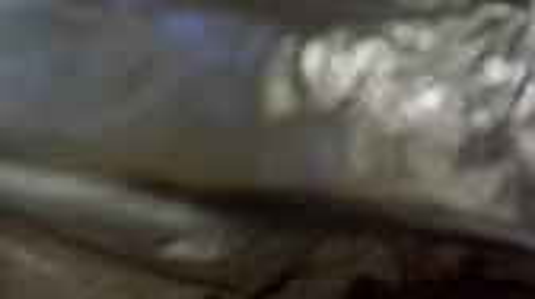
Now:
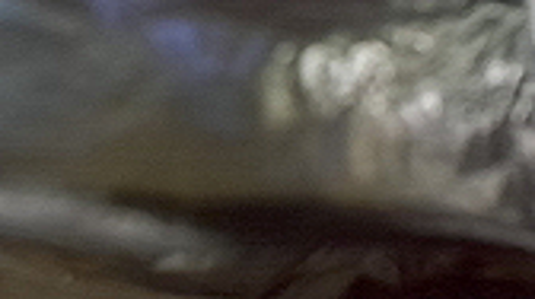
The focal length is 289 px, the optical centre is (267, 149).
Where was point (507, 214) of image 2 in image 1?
[507, 214]
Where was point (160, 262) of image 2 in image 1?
[163, 251]
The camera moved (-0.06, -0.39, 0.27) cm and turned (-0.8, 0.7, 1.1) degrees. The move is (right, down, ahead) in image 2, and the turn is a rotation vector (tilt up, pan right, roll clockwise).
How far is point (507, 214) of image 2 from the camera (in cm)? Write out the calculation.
Same point in image 1: (507, 214)
Lens distortion: small
Corrected for the turn = (507, 214) rotated by (0.8, -0.7, -1.1) degrees = (502, 205)
Shift in y = 205 - 214 = -9 px, too small to triangulate
Depth ~ 13.4 cm
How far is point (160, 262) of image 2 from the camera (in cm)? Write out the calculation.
Same point in image 1: (163, 251)
Lens distortion: small
Corrected for the turn = (163, 251) rotated by (0.8, -0.7, -1.1) degrees = (161, 249)
Shift in y = 249 - 262 = -13 px
Pixels from centre = 249 - 149 = 100 px
Depth = (focal length * move down - pixels from centre * move ahead) / shift = (289 * (-0.39) - 100 * 0.27) / (-13) = (-112.71 - 27) / (-13) = -139.71 / (-13) = 10.7 cm
